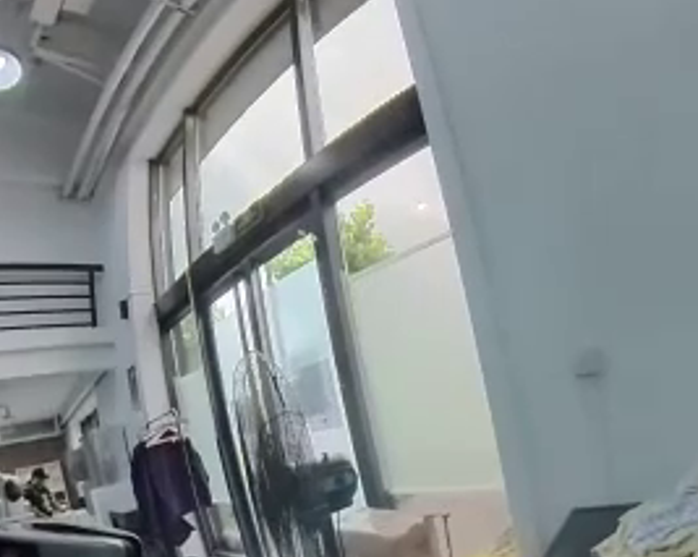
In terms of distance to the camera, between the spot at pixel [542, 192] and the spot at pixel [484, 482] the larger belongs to the spot at pixel [484, 482].
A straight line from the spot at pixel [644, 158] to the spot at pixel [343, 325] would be 169 centimetres long.
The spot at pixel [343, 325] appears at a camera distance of 229 centimetres.
